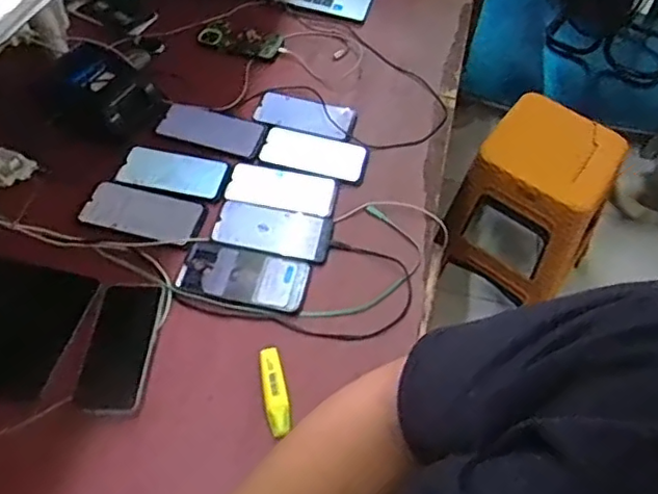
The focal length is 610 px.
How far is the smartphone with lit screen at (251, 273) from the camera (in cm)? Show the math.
Edges: (182, 265), (306, 290)
Actual span across the view ≈ 17.1 cm
Span in pixels = √((306 - 182)² + (290 - 265)²) = 126 px
Depth = focal length · actual span / span in pixels = 610 · 17.1 / 126 = 82.8 cm
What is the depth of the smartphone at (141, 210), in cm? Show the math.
Edges: (85, 202), (199, 229)
Actual span across the view ≈ 16.9 cm
Span in pixels = √((199 - 85)² + (229 - 202)²) = 117 px
Depth = focal length · actual span / span in pixels = 610 · 16.9 / 117 = 88.1 cm
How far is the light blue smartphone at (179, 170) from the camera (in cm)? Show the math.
Edges: (123, 163), (224, 183)
Actual span across the view ≈ 15.7 cm
Span in pixels = √((224 - 123)² + (183 - 163)²) = 103 px
Depth = focal length · actual span / span in pixels = 610 · 15.7 / 103 = 93.0 cm
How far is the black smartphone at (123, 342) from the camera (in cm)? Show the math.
Edges: (135, 286), (103, 414)
Actual span across the view ≈ 16.2 cm
Span in pixels = √((135 - 103)² + (414 - 286)²) = 132 px
Depth = focal length · actual span / span in pixels = 610 · 16.2 / 132 = 74.9 cm
